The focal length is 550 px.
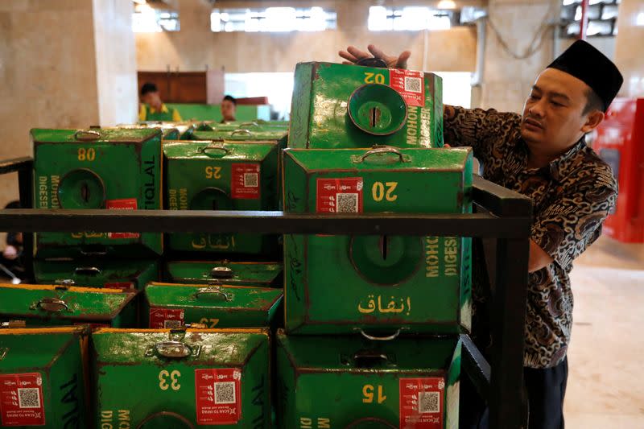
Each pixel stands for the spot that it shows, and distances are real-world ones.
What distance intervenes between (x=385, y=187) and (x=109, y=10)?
4980 millimetres

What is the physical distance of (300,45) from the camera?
14812 millimetres

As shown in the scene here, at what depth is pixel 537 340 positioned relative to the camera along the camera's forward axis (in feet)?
5.61

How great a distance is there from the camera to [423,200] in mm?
1172

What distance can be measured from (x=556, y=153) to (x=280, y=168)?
88 cm

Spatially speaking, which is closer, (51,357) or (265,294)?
(51,357)

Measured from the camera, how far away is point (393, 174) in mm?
1165

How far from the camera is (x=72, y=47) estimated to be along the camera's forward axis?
4992 mm

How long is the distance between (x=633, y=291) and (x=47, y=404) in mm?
5262

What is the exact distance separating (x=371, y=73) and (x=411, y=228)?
658 millimetres

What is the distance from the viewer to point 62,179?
171cm

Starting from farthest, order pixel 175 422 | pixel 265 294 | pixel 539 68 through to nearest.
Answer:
pixel 539 68 → pixel 265 294 → pixel 175 422

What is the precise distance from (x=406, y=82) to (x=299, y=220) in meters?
0.69

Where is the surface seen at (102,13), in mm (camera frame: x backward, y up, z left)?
(-5105, 1858, 2025)

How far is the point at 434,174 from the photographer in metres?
1.17

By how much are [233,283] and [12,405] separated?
0.66m

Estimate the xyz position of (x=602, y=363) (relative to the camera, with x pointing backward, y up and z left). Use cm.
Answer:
(-364, -98, -185)

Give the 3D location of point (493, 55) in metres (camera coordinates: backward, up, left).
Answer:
(-12.70, 3.66, -3.93)

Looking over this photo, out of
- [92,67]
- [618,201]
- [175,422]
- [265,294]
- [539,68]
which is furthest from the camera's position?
[539,68]

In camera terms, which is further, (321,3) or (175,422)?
(321,3)

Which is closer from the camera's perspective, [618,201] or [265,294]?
[265,294]

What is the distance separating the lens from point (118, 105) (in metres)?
5.49

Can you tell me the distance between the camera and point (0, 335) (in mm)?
1251
